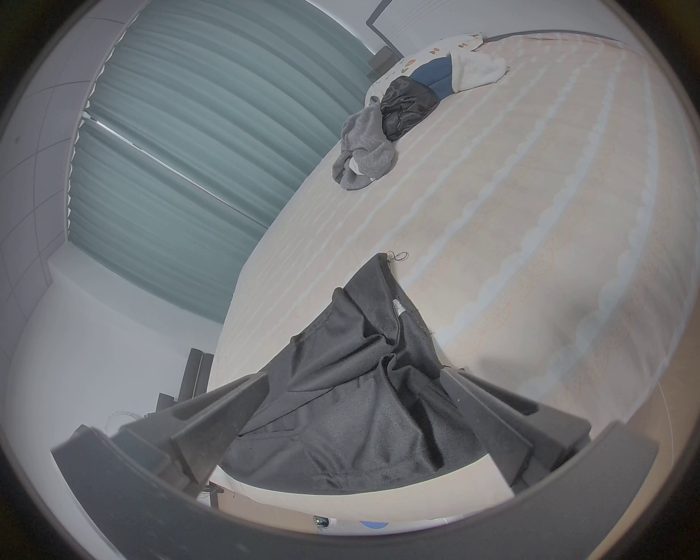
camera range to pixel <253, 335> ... 493 mm.
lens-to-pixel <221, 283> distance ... 1912 mm.
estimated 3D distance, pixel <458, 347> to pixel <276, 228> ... 1084 mm.
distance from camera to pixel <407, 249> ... 219 mm.
